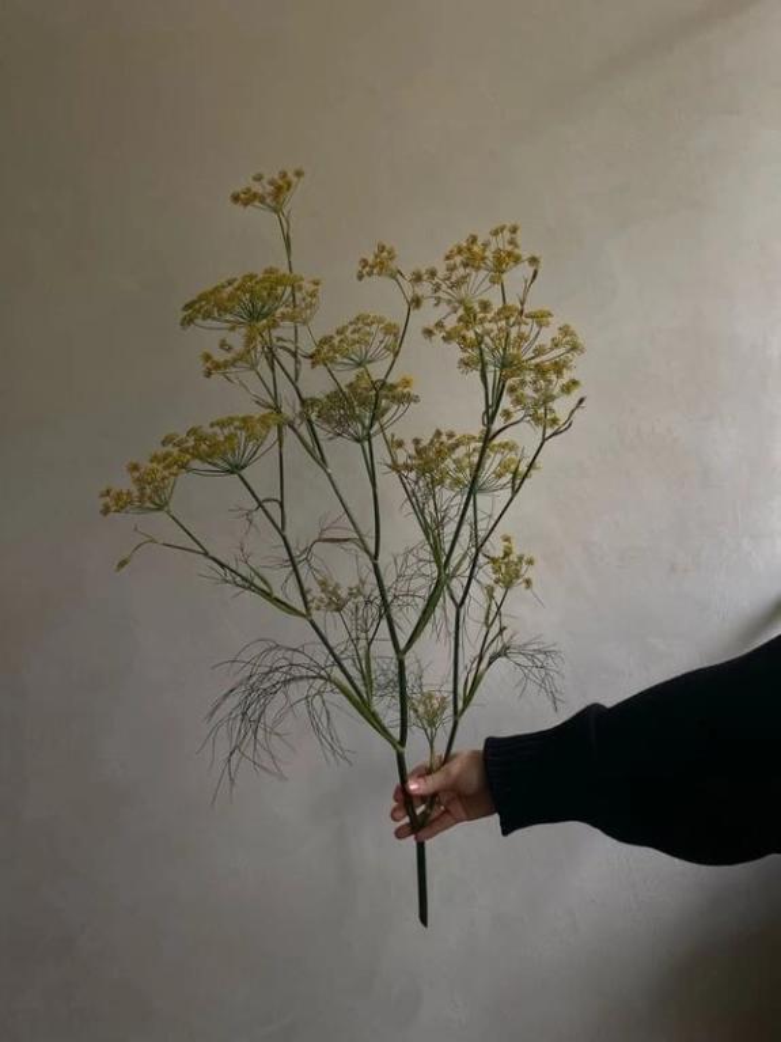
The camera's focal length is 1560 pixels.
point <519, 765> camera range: 1.51 m
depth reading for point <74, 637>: 1.79 m
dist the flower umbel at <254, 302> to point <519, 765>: 0.51 m
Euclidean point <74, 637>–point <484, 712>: 0.49 m
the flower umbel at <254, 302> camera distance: 1.47 m
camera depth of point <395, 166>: 1.84 m
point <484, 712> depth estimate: 1.87 m
